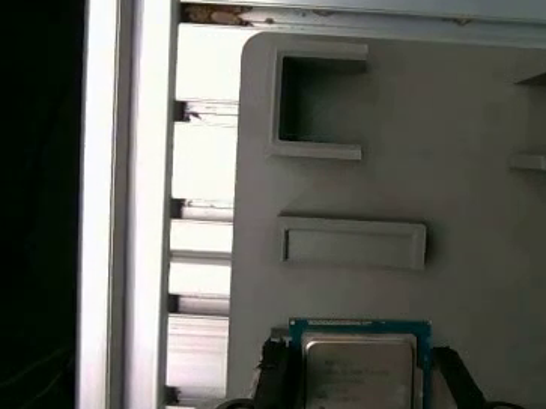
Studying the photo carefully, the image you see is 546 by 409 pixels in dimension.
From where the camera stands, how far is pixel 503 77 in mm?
225

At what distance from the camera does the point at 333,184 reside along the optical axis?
9.28 inches

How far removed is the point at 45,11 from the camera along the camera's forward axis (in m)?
1.089

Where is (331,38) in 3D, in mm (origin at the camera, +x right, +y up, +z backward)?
(23, 66, -232)

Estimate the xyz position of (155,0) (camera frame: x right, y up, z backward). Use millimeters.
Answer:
(-47, 82, -243)

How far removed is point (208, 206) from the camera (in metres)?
0.251

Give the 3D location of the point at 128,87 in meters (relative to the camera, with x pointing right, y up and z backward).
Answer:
(-0.059, 0.048, -0.251)

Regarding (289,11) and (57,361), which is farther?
(57,361)

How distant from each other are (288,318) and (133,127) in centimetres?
10.1

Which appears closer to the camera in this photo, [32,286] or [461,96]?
[461,96]

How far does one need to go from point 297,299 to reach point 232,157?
6.3cm

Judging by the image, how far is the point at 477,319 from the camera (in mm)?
237

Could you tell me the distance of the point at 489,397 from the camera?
0.786ft

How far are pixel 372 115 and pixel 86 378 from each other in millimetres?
161

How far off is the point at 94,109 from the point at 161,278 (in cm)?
7.5

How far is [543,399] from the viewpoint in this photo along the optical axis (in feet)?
0.778

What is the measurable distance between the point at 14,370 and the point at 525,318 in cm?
113.9

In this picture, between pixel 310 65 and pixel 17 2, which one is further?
pixel 17 2

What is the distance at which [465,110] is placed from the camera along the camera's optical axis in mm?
227

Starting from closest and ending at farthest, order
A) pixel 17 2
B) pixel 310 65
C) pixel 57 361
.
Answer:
pixel 310 65, pixel 17 2, pixel 57 361

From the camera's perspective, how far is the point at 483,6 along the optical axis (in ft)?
0.758

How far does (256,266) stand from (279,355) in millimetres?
90

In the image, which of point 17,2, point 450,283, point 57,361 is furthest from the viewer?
point 57,361
